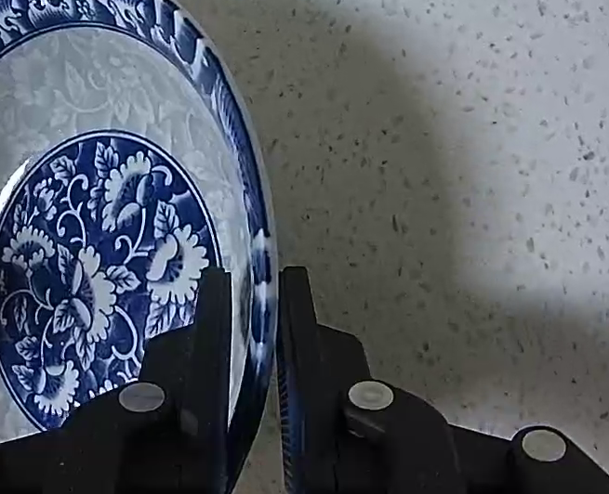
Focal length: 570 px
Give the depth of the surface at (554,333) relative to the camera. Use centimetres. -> 13.7 centimetres
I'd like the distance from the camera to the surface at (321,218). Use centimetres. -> 16.4 centimetres
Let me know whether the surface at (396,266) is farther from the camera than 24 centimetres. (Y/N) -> N
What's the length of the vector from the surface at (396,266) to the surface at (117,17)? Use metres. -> 0.101 metres
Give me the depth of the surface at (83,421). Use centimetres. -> 7.2 centimetres
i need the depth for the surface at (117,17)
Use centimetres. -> 13.6 centimetres
